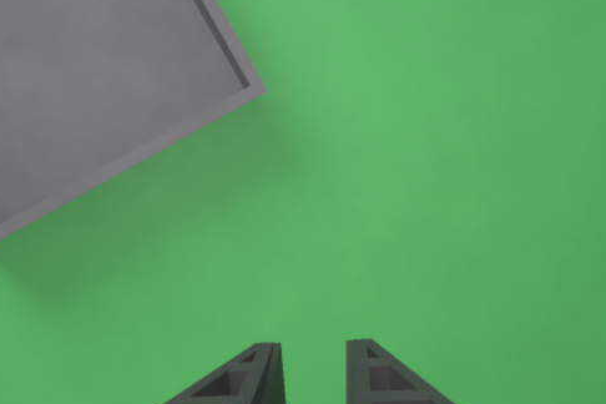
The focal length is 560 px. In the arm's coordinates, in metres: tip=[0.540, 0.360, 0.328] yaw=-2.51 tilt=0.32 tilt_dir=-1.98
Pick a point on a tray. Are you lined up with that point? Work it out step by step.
Tray: pixel (70, 56)
Spot straight below the gripper: (234, 214)
Error right in the image ≈ -0.091 m
Error up in the image ≈ 0.104 m
Image right, in the arm's axes = (cos(yaw), sin(yaw)) = (cos(-2.51), sin(-2.51)) = (-0.807, -0.590)
Image up, in the arm's axes = (-sin(yaw), cos(yaw)) = (0.590, -0.807)
Move = error right × image right + error up × image up = -0.091 × (-0.807, -0.590) + 0.104 × (0.590, -0.807) = (0.135, -0.030) m
New position = tip + move = (0.540, 0.360) + (0.135, -0.030) = (0.675, 0.330) m
Distance to move = √(0.135² + (-0.030)²) = 0.138 m
Lined up (within 0.02 m)? 0.138 ≥ 0.02, so no
